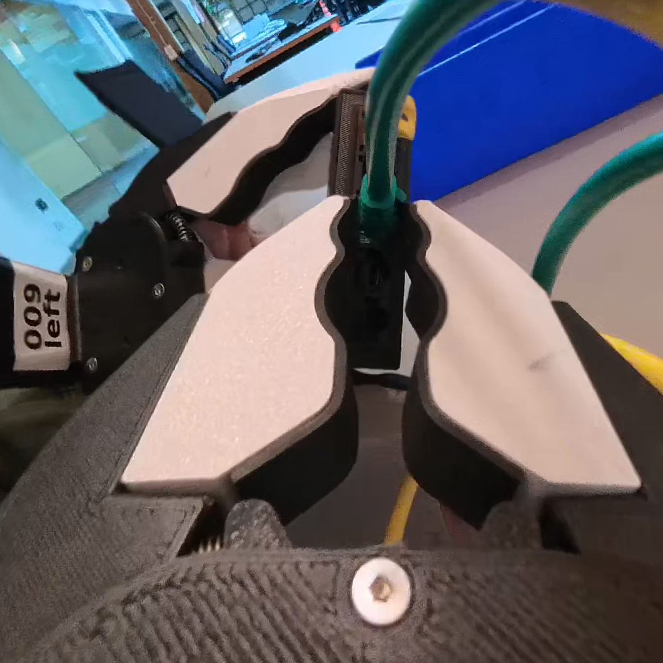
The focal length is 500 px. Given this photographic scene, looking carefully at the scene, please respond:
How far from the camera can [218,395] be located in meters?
0.080

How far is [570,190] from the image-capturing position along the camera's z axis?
0.316 m

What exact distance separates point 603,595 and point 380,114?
0.249ft

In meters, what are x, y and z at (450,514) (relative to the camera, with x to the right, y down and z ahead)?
(0.048, 0.068, 0.209)

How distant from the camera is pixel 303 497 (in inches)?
3.18

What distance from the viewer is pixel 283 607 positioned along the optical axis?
2.17 inches

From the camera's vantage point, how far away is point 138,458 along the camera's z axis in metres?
0.074

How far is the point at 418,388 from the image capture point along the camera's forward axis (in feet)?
0.256

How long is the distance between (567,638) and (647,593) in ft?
0.033

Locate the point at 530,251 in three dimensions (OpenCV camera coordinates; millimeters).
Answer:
(124, -51, 293)

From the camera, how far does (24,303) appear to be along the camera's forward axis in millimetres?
191

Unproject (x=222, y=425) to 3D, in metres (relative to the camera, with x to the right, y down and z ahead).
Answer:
(-0.014, 0.012, 0.076)

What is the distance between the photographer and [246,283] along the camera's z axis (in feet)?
0.327

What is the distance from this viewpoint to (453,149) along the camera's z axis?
1.213ft
